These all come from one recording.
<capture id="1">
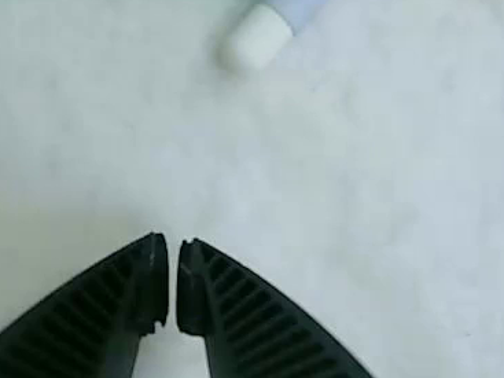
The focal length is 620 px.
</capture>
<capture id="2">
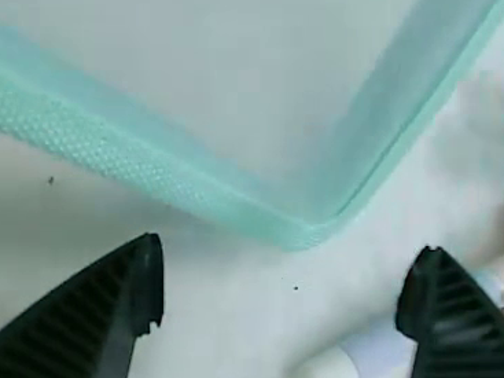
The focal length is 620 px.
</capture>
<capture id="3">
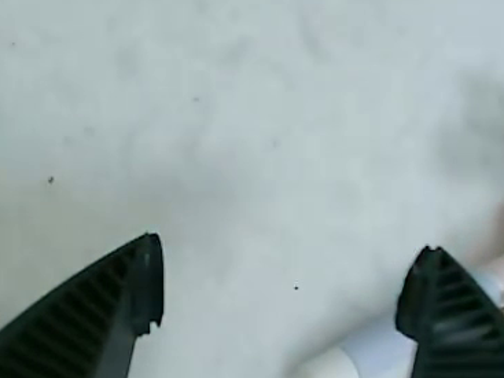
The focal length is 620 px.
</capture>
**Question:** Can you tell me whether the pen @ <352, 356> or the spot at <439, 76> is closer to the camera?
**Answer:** pen @ <352, 356>

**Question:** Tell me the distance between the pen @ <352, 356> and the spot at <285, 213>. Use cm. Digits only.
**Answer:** 4.5

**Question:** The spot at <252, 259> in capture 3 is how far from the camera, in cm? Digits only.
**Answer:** 18.2

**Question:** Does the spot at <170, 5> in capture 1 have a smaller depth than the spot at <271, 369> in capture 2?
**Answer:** Yes

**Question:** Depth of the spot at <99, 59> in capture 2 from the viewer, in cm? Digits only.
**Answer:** 18.5

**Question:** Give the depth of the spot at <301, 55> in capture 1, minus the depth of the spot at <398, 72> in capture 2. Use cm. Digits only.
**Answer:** -6.5

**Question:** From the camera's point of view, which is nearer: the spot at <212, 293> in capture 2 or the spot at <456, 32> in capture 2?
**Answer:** spot at <212, 293> in capture 2

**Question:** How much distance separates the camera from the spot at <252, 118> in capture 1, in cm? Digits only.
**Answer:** 14.9

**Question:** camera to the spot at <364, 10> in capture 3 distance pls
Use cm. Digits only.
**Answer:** 22.2

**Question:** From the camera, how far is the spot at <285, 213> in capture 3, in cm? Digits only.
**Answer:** 18.9

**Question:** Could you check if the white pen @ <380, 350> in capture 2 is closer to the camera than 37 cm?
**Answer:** Yes

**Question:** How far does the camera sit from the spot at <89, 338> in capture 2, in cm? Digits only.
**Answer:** 9.9

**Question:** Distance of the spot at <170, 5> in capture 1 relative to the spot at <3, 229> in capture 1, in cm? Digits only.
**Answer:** 6.6

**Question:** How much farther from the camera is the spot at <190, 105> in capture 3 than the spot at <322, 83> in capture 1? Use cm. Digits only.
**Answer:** 3.6

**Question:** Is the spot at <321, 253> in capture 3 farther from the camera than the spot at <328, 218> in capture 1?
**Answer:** Yes

